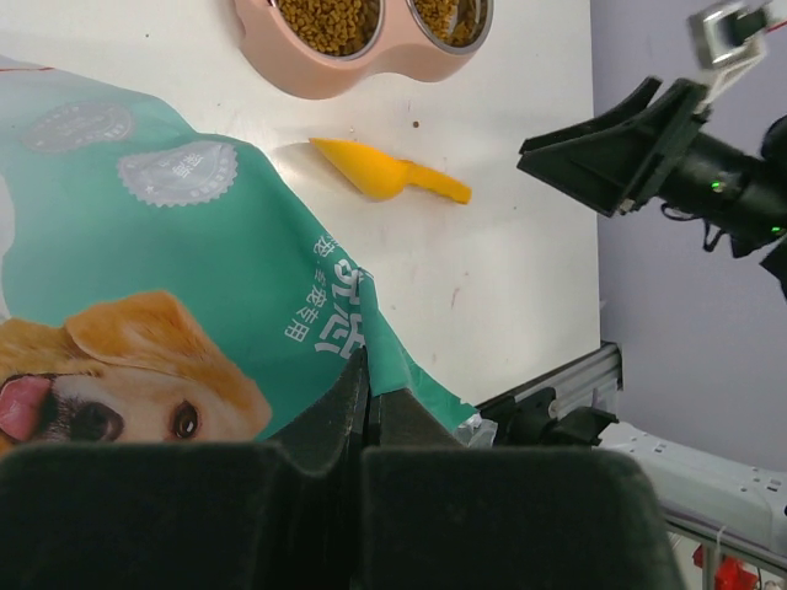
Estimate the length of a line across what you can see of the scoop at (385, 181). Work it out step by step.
Actual size ≈ 4.6 cm
Edges: (379, 199), (394, 158)
Size in pixels = √((394 - 379)² + (199 - 158)²) = 44 px
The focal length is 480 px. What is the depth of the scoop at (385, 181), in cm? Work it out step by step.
Depth = focal length · actual size / size in pixels = 480 · 4.6 / 44 = 50.2 cm
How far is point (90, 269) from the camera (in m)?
0.192
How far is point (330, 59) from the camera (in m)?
0.427
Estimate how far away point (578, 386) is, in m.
0.817
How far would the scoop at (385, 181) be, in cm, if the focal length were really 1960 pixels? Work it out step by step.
Depth = focal length · actual size / size in pixels = 1960 · 4.6 / 44 = 204.9 cm
